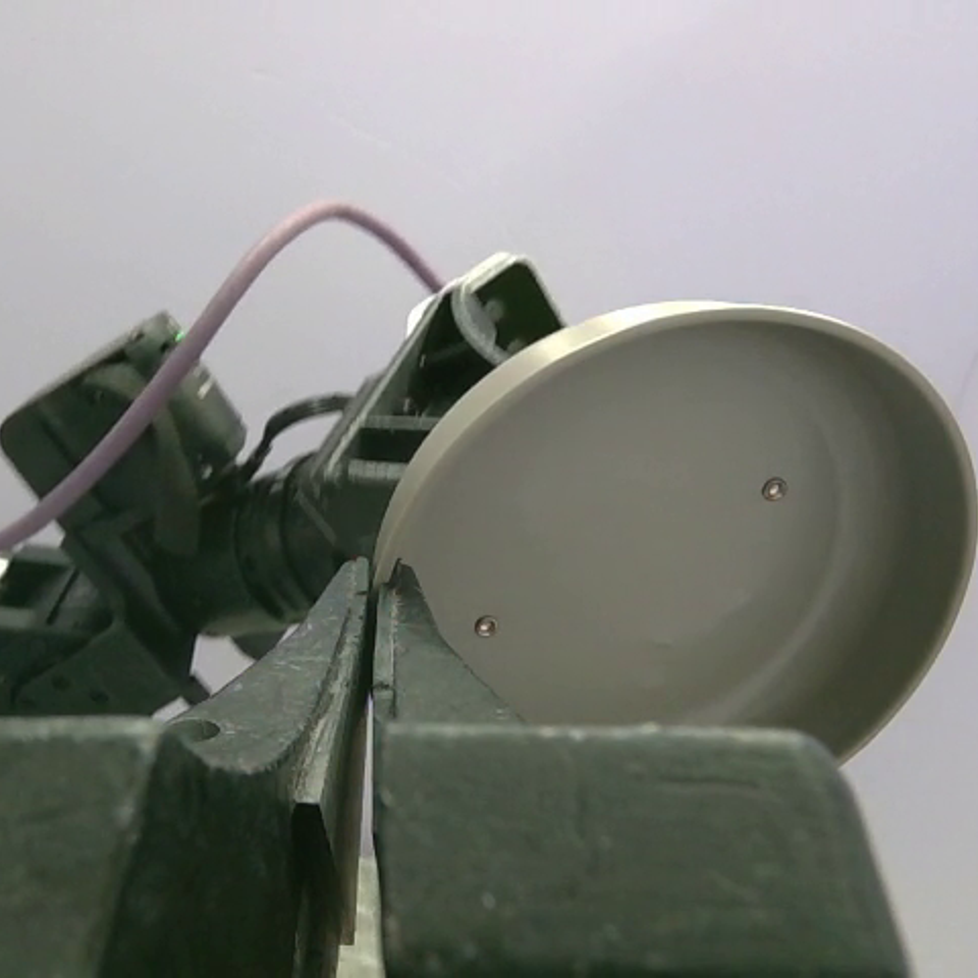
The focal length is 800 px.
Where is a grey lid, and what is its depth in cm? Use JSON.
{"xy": [699, 510], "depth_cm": 15.6}
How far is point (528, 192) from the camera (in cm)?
59.2
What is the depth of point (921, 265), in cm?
66.5
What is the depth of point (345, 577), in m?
0.136
